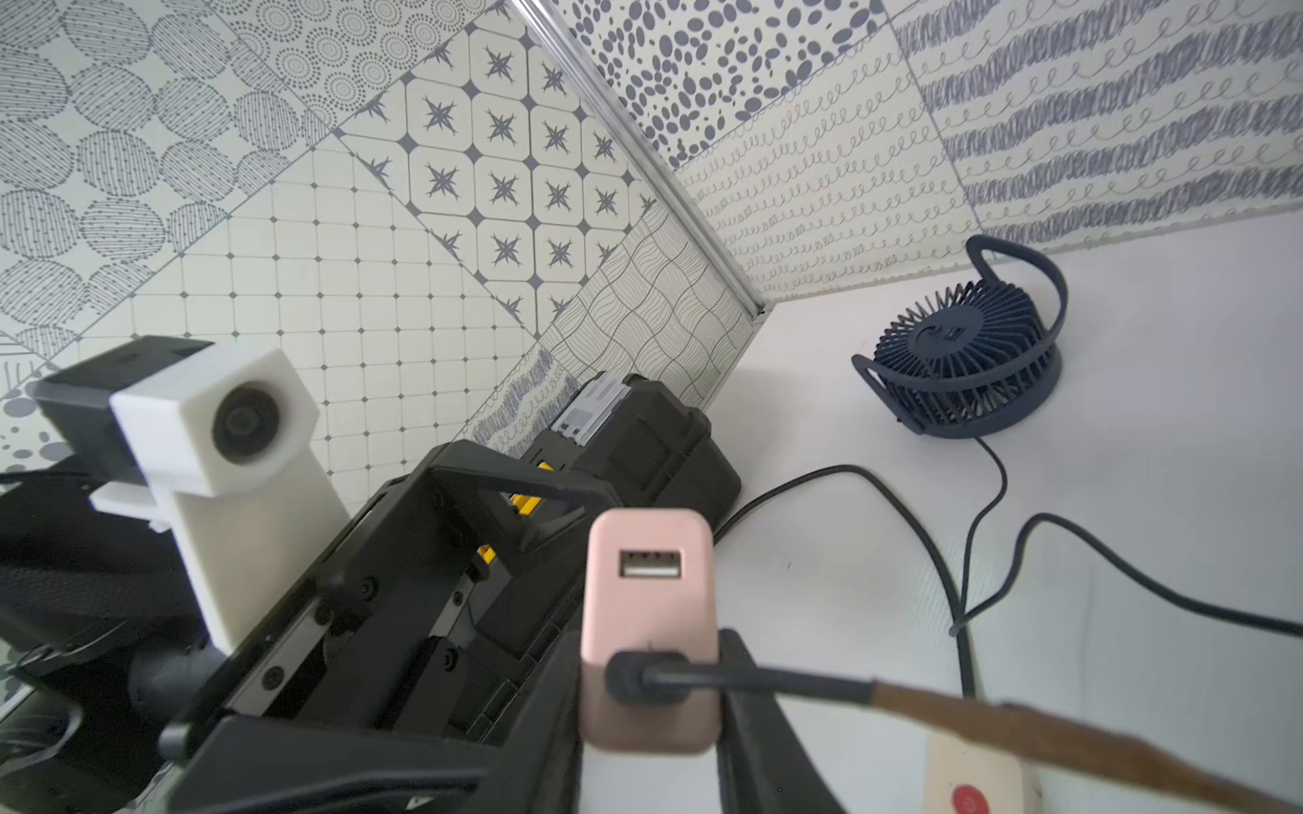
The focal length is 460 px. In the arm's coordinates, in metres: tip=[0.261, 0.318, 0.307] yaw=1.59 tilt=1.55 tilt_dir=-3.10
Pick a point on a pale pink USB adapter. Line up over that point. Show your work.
Pale pink USB adapter: pixel (649, 603)
Where the gripper would land: below the image
Error right in the image ≈ 0.017 m
Error up in the image ≈ -0.008 m, after correcting for the viewing angle (in raw pixels, the point is above the landing spot)
Image right, in the arm's axes = (cos(yaw), sin(yaw)) = (cos(1.59), sin(1.59)) = (-0.019, 1.000)
Image up, in the arm's axes = (-sin(yaw), cos(yaw)) = (-1.000, -0.019)
Move = error right × image right + error up × image up = 0.017 × (-0.019, 1.000) + (-0.008) × (-1.000, -0.019) = (0.008, 0.017) m
Goal = tip + move = (0.261, 0.318) + (0.008, 0.017) = (0.269, 0.335) m
Length of the move = √(0.008² + 0.017²) = 0.019 m
Lined up already (within 0.02 m)? 0.019 < 0.02, so yes
